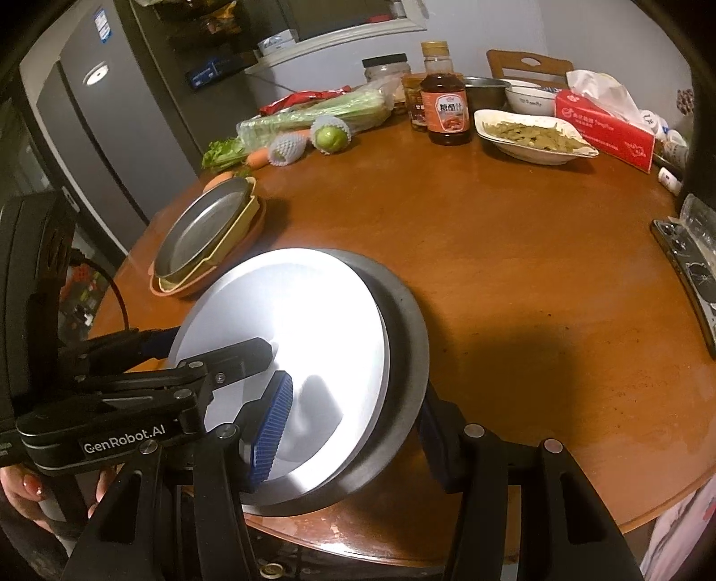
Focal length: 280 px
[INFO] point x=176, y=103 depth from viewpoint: 643 mm
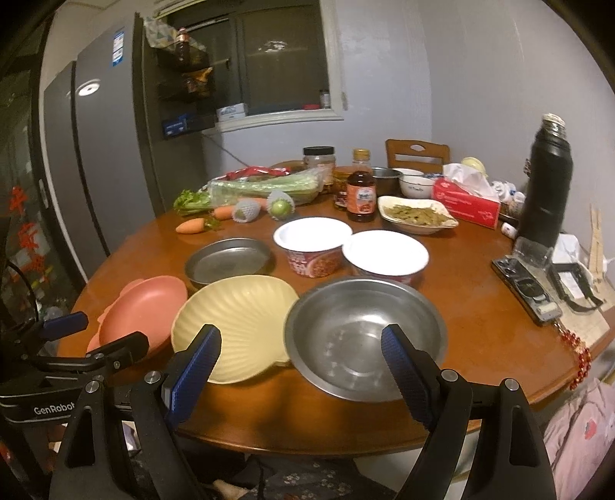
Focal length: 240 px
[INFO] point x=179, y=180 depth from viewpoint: 1112 mm
